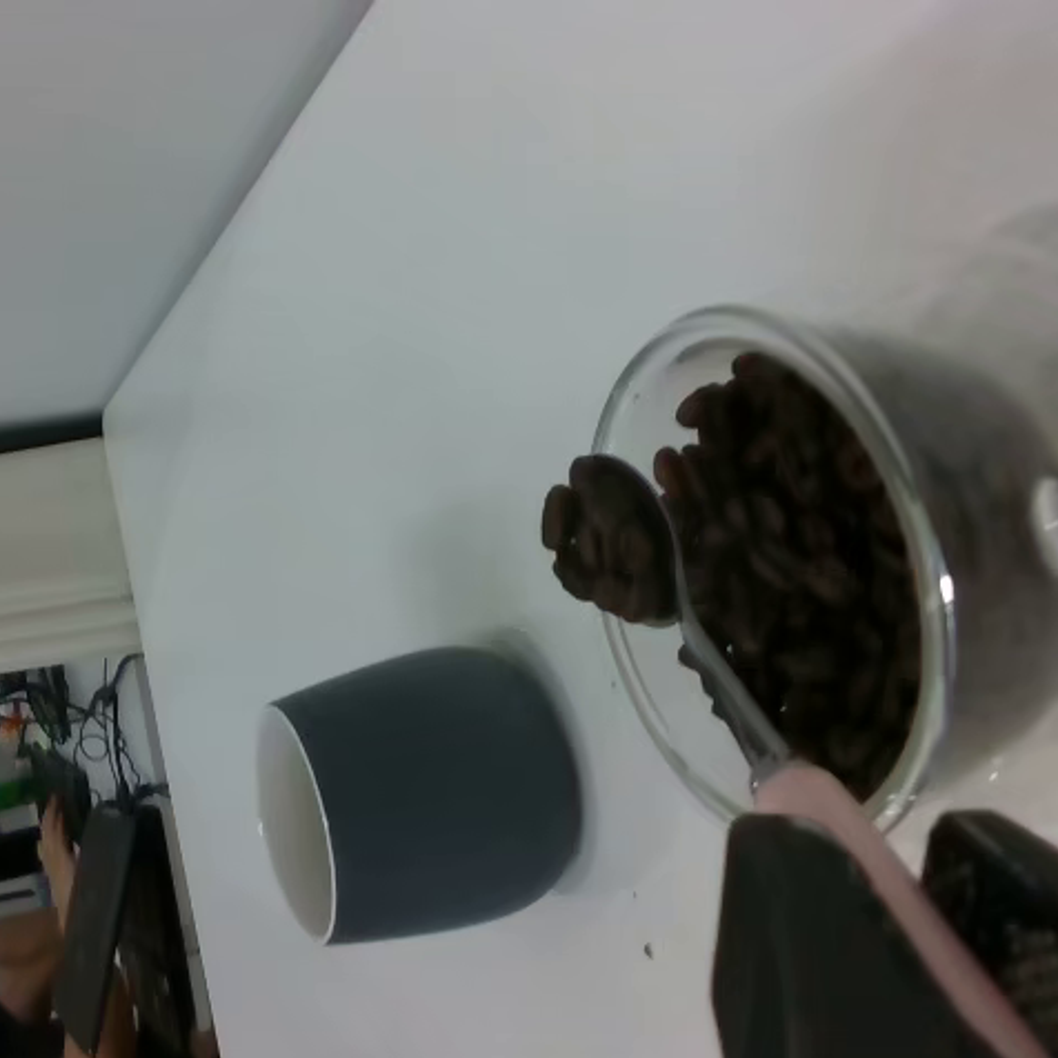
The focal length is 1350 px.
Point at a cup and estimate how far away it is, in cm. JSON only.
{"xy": [421, 787], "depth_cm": 41.5}
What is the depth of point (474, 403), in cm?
47.3
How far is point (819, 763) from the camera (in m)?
0.227
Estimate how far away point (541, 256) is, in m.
0.417
